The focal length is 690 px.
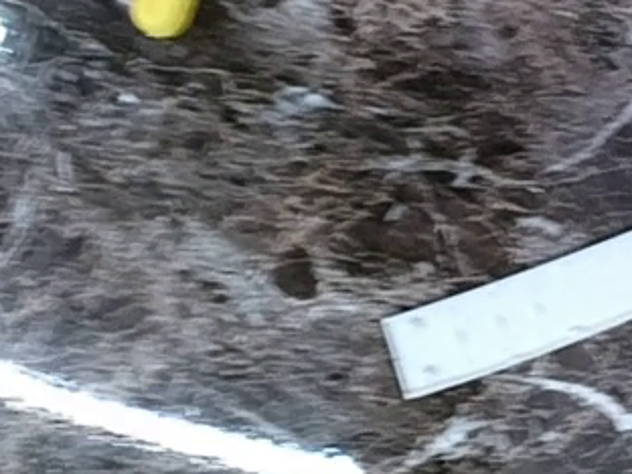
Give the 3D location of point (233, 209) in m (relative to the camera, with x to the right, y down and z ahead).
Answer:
(-0.026, -0.009, 0.220)

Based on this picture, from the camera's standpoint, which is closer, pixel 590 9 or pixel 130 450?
pixel 590 9

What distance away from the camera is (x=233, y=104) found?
216 mm

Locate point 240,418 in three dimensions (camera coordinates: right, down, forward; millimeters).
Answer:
(-25, 62, 229)

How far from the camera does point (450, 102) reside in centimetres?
21.5

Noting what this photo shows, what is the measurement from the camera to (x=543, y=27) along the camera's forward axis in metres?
0.212

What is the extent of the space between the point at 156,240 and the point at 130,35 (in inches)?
2.66

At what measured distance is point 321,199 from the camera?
219mm

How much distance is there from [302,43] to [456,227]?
0.251 feet

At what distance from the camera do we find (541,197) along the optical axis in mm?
219

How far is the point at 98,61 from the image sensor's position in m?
0.214

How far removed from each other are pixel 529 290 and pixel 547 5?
3.68 inches

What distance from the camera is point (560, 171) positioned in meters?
0.218

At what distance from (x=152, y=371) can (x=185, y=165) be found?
0.071 m

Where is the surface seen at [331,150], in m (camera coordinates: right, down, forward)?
(0.005, -0.027, 0.217)

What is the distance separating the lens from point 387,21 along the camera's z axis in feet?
0.695

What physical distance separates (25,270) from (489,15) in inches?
6.97

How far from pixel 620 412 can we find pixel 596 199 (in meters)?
0.077

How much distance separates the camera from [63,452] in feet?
0.762
